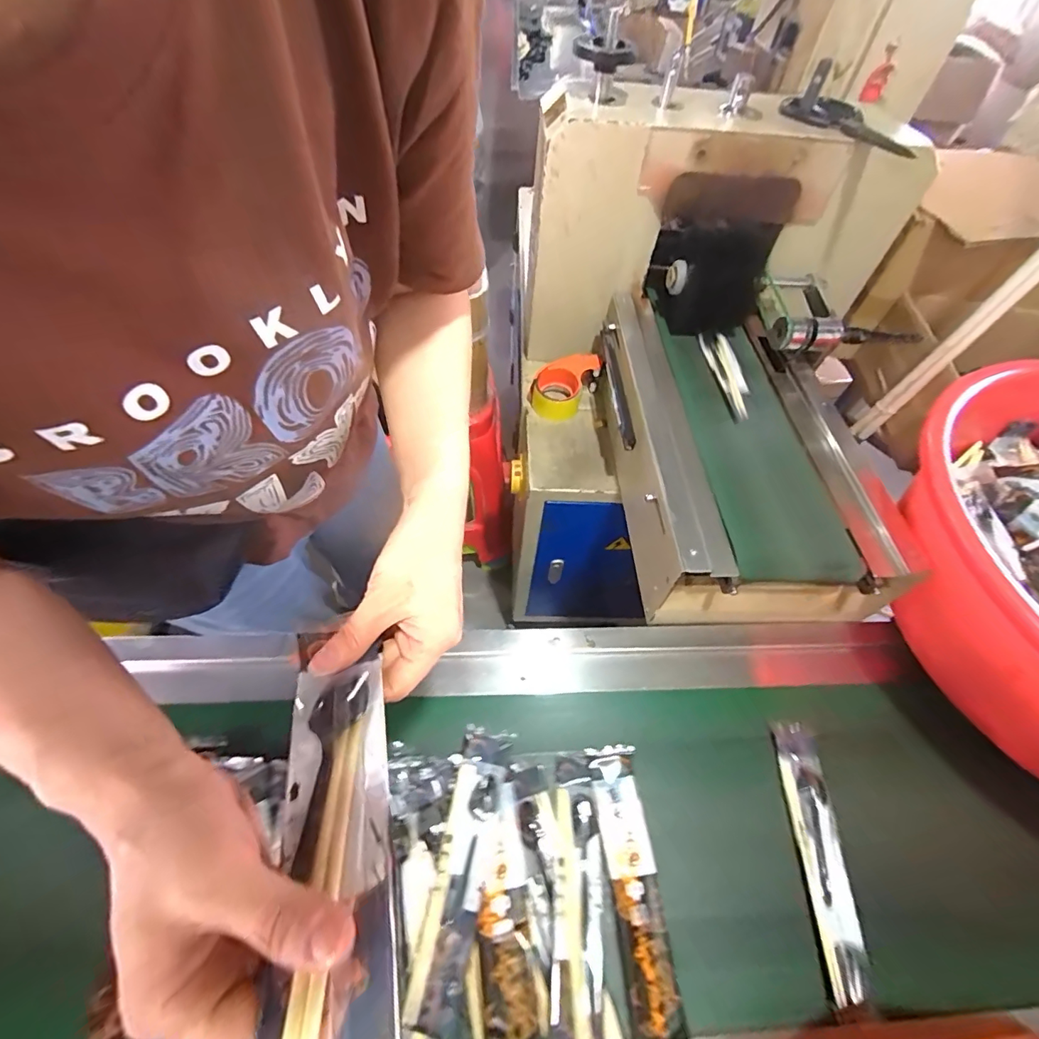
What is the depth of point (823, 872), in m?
0.495
